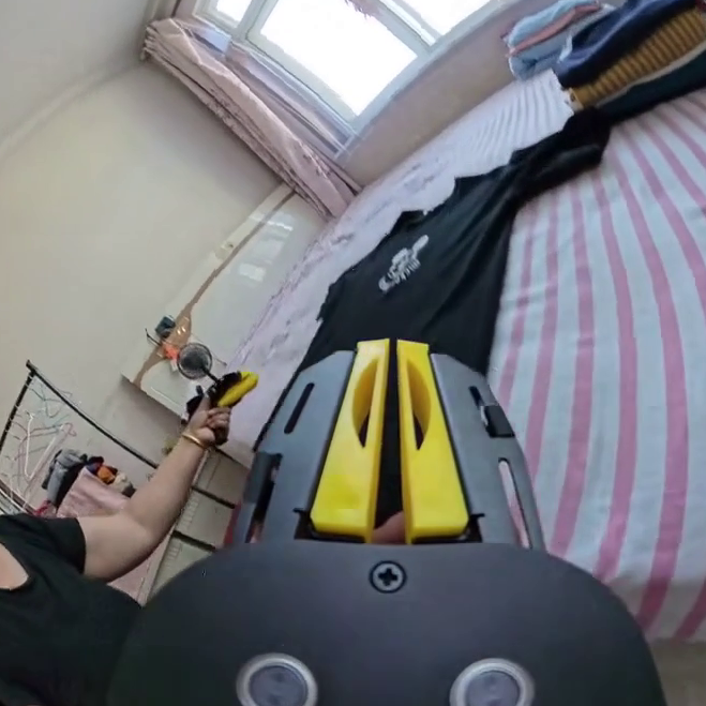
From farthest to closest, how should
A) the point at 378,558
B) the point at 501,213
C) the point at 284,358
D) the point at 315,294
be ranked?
the point at 315,294
the point at 284,358
the point at 501,213
the point at 378,558

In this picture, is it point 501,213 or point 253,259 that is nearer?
point 501,213

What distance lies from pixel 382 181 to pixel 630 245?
1859mm

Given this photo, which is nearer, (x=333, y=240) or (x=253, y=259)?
(x=333, y=240)

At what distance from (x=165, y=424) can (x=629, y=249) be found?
219.7 centimetres

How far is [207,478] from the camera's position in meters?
1.448

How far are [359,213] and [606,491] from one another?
1.756m

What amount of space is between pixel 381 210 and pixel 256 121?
1.567 metres

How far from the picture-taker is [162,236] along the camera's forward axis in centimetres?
177.4

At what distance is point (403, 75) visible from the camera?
1422mm

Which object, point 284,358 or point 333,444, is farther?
point 284,358

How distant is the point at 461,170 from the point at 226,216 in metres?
1.857

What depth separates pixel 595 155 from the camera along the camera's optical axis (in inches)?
10.94

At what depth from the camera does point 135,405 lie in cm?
164.6

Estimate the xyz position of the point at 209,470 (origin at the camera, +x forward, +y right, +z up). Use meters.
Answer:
(1.464, -0.785, -0.627)

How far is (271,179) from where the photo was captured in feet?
7.221

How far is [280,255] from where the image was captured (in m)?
2.132

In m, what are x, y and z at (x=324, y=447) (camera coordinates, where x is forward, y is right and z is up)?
(0.077, -0.008, -0.025)

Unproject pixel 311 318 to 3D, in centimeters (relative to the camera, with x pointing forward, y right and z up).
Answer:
(100.6, -14.2, 11.5)

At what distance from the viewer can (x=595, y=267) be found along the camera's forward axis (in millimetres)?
213

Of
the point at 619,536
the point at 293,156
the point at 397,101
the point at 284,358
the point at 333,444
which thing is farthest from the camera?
the point at 293,156

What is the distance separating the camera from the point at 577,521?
133mm

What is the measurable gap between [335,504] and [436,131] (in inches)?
84.21
